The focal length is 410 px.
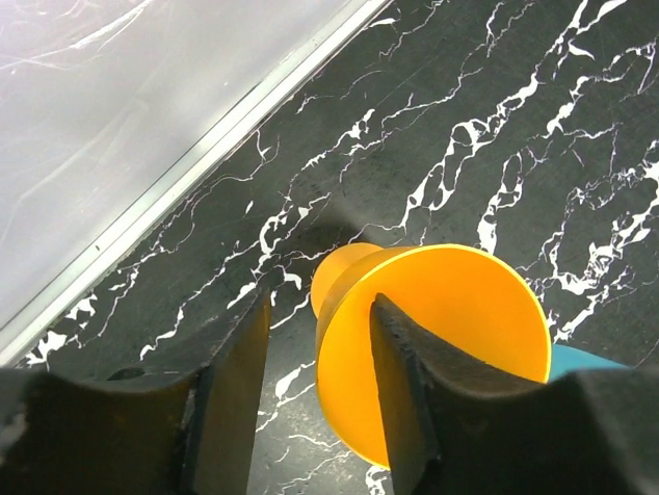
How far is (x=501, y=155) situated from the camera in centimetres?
31.2

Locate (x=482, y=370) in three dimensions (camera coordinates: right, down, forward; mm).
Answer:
(30, 24, 81)

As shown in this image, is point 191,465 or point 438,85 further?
point 438,85

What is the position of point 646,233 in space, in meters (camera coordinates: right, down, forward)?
(0.251, -0.011, 0.323)

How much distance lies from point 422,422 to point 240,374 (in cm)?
5.1

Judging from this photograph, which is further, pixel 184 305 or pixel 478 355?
pixel 184 305

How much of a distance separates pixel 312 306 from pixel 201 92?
0.164 meters

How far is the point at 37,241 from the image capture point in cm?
24.2

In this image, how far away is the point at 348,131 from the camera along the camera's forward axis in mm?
303

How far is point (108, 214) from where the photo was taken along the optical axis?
0.922 feet

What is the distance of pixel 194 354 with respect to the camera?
89mm

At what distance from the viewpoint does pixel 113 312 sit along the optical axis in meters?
0.293

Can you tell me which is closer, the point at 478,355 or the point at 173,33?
the point at 478,355

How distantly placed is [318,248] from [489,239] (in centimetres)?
13.1

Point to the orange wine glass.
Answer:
(455,331)

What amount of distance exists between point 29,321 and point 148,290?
88mm

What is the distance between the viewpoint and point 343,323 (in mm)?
142

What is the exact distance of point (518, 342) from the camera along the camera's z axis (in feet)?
0.491
